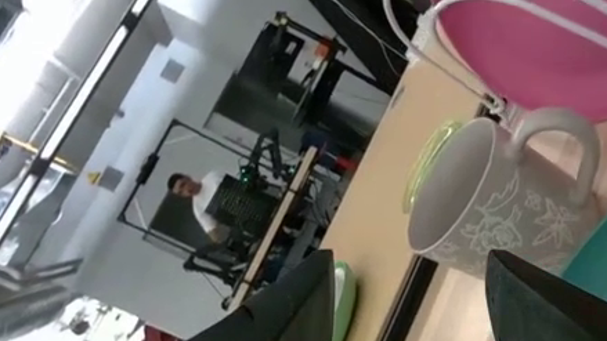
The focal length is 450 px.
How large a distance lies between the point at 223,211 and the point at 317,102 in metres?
1.079

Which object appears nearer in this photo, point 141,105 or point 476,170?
point 476,170

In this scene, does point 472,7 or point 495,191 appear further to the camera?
point 472,7

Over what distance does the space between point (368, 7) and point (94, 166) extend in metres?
2.895

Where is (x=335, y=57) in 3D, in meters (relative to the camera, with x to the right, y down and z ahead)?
(0.249, -0.849, 3.402)

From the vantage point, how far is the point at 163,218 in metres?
3.817

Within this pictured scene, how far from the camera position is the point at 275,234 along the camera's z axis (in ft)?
10.479

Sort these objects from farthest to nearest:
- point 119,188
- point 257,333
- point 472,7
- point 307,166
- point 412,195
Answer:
point 119,188 → point 307,166 → point 412,195 → point 472,7 → point 257,333

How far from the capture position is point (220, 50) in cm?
422.1

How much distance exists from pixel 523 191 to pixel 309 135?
3.362 m

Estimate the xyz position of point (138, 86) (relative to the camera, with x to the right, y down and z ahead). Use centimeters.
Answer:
(-143.6, -74.0, 419.4)

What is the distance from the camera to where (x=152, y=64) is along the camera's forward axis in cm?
422.2

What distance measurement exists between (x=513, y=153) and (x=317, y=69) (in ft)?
10.513

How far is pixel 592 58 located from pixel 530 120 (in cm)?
9.8

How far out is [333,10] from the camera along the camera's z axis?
4.413m

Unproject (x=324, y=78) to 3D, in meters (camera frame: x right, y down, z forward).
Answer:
(0.166, -0.691, 3.396)

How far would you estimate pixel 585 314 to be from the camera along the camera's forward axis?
6.4 centimetres

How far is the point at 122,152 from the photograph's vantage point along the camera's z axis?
4.159m

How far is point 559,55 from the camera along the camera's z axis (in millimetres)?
298

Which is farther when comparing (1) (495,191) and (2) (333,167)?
(2) (333,167)

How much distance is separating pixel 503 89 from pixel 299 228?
3246 mm

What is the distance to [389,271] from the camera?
2.031 ft

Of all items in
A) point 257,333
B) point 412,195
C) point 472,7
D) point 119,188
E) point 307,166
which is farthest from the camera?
point 119,188
